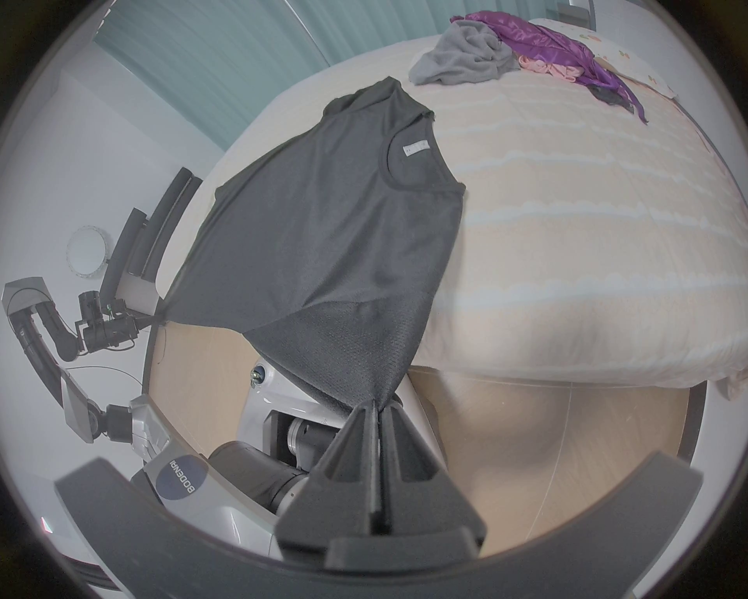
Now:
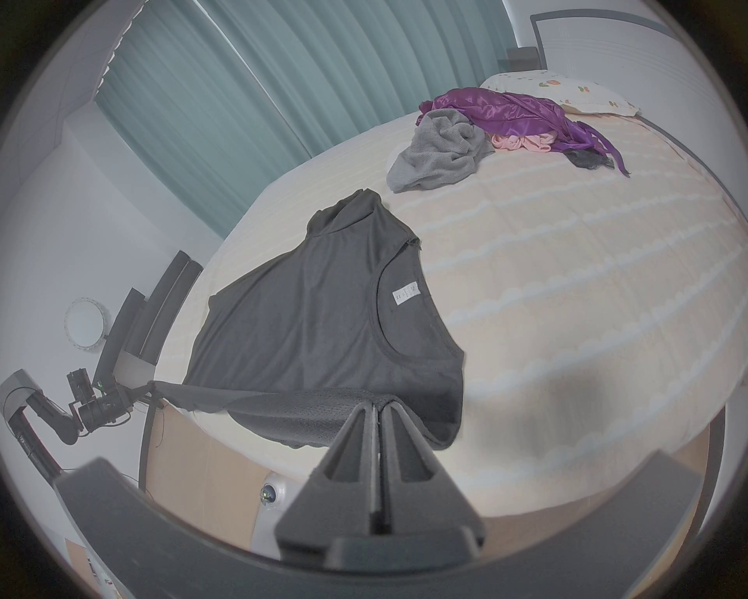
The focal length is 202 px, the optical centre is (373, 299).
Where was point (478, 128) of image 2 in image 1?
[506, 45]
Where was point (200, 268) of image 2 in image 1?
[201, 181]
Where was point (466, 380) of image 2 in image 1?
[466, 209]
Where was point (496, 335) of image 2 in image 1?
[497, 180]
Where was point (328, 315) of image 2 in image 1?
[338, 170]
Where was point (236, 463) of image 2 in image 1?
[233, 365]
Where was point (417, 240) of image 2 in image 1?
[432, 113]
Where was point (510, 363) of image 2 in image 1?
[509, 201]
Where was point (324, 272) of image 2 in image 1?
[338, 141]
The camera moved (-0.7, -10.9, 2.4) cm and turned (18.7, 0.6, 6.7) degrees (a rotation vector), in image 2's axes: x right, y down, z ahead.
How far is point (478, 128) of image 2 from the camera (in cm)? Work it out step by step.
Same point in image 1: (506, 45)
Lens distortion: too large to triangulate
Depth ~ 30.8 cm
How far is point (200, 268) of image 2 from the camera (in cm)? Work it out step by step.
Same point in image 1: (201, 181)
Lens distortion: too large to triangulate
Depth ~ 185.6 cm
